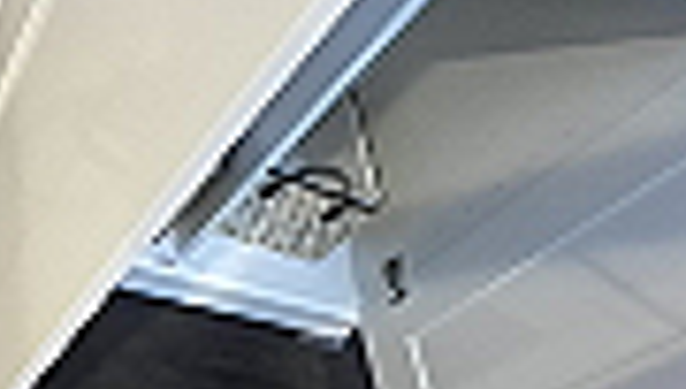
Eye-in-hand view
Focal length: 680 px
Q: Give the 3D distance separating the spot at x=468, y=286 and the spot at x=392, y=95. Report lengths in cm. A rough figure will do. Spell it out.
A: Forty-two centimetres
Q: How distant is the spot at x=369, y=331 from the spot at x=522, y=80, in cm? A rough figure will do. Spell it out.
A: Forty-nine centimetres
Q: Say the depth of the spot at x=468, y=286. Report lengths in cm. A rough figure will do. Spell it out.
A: One hundred twelve centimetres
